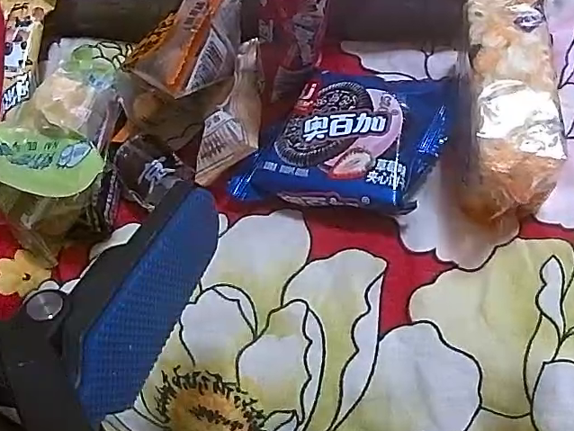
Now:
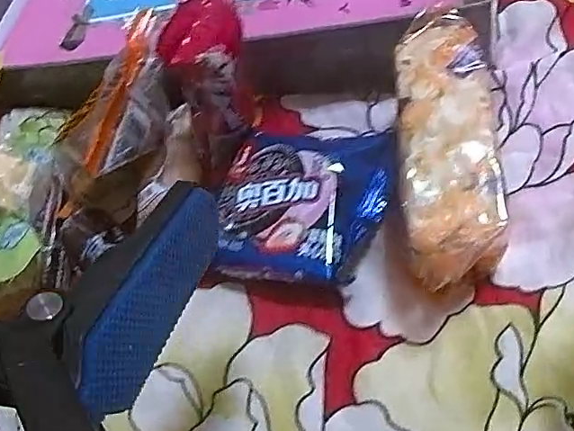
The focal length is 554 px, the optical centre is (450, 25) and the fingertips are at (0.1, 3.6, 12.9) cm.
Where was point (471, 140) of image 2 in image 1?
[535, 86]
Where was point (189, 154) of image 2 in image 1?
[251, 88]
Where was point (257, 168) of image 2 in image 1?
[325, 103]
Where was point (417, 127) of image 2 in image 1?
[488, 70]
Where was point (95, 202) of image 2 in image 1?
[154, 129]
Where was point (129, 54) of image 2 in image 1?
out of view
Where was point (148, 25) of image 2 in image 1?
out of view
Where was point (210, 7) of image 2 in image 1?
out of view
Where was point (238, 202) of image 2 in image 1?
[305, 133]
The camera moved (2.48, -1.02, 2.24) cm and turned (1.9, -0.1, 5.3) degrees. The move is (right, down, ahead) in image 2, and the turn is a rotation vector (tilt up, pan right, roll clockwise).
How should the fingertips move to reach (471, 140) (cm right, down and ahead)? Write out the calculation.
In image 1: (535, 86)
Lens distortion: small
Corrected for the turn = (535, 86) rotated by (-1.9, 0.1, -5.3) degrees = (542, 96)
Shift in x = 542 − 471 = 71 px
Pixels from centre = 542 − 450 = 92 px
Depth = (focal length × move right − pixels from centre × move ahead) ÷ shift = (554 × 2.48 − 92 × 2.24) ÷ 71 = (1373.92 − 206.08) ÷ 71 = 1167.84 ÷ 71 = 16.4 cm
Right of the camera = (x − centre x) × depth ÷ focal length = (471 − 450) × 16.4 ÷ 554 = 0.6 cm
Down from the camera = (y − centre y) × depth ÷ focal length = (140 − 25) × 16.4 ÷ 554 = 3.4 cm
From the fingertips = (right, down, depth) − fingertips = (0.6, 3.4, 16.4) − (0.1, 3.6, 12.9) = (0.5, -0.2, 3.5) cm
Between the fingers? no
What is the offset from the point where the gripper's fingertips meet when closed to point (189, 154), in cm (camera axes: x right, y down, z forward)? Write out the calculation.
In image 1: (251, 88)
Lens distortion: too large to triangulate
Depth by eye ≈ 20.0 cm
Right of the camera ≈ -10.4 cm
Down from the camera ≈ 5.2 cm
From the fingertips = (right, down, depth) − fingertips = (-10.4, 5.2, 20.0) − (0.1, 3.6, 12.9) = (-10.5, 1.6, 7.1) cm
Between the fingers? no
